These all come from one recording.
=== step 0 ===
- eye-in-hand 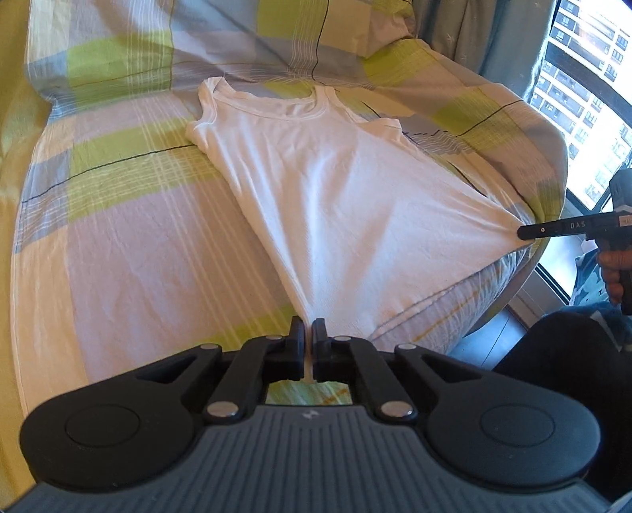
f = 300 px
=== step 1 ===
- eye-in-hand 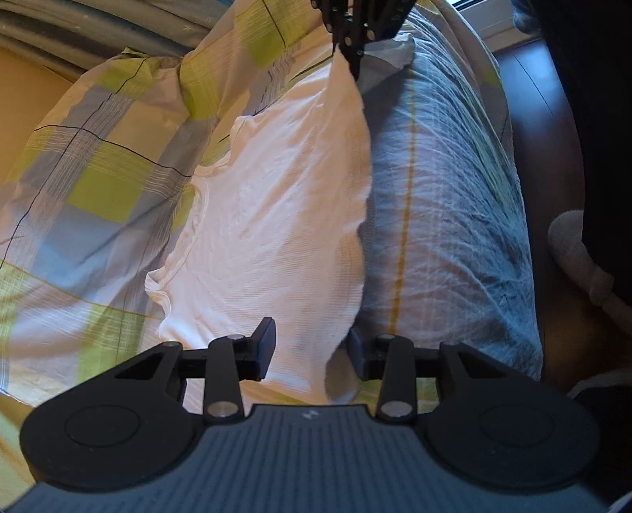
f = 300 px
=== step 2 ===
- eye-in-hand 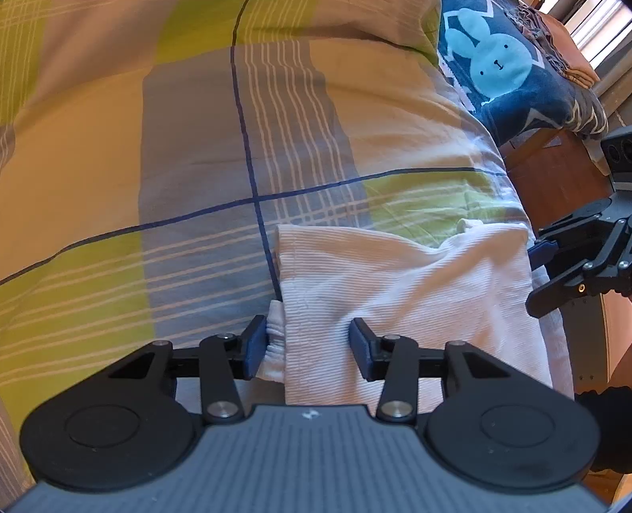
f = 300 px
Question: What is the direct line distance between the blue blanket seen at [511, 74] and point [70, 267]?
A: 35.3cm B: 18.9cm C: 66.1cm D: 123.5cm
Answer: C

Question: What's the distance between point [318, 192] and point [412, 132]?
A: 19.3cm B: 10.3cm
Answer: B

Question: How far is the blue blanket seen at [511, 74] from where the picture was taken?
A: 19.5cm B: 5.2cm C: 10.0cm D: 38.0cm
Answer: D

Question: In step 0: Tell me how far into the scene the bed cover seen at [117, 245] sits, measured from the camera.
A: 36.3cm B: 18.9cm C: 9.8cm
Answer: B

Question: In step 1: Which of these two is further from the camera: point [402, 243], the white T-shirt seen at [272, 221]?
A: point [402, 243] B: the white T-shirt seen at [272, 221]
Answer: B

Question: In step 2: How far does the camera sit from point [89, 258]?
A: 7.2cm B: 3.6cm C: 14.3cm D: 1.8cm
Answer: C

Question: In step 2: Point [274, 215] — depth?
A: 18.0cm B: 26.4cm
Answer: A

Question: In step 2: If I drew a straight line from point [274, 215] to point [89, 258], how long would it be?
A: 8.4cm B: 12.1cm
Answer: B

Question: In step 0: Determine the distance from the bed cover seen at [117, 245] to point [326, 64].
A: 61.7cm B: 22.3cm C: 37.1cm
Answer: A

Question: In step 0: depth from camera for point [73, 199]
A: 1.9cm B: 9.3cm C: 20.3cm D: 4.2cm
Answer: C

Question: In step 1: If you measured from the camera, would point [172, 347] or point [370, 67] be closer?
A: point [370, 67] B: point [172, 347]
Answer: B

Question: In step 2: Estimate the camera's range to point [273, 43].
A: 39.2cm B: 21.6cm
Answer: B

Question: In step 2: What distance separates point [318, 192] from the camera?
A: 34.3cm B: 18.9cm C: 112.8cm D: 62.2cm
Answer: B

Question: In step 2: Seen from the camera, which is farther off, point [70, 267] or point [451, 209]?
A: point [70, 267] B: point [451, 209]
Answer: B

